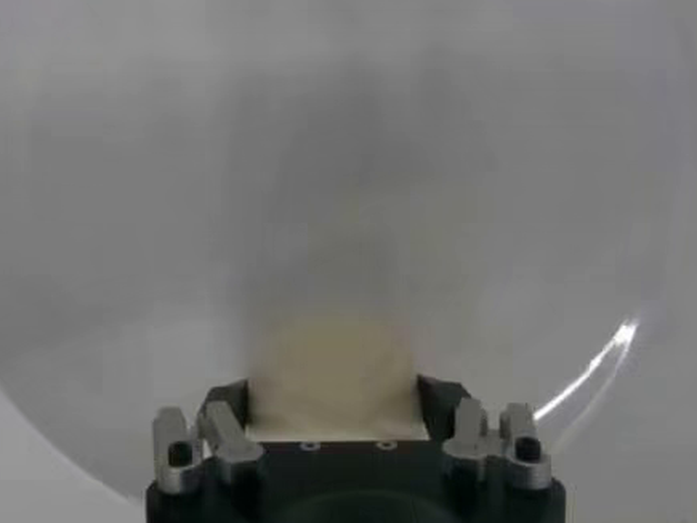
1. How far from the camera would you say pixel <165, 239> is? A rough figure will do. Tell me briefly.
Pixel <165, 239> appears at a camera distance of 216 mm.
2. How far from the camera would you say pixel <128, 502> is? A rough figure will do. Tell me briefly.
Pixel <128, 502> appears at a camera distance of 222 mm.
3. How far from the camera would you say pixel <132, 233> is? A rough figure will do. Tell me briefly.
Pixel <132, 233> appears at a camera distance of 212 mm.
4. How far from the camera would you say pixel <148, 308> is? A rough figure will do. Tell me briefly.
Pixel <148, 308> appears at a camera distance of 218 mm.
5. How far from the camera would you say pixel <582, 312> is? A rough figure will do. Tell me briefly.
Pixel <582, 312> appears at a camera distance of 249 mm.
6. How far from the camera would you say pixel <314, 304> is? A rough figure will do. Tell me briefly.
Pixel <314, 304> appears at a camera distance of 230 mm.
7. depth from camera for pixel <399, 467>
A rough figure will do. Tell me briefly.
The camera sees pixel <399, 467> at a depth of 157 mm.
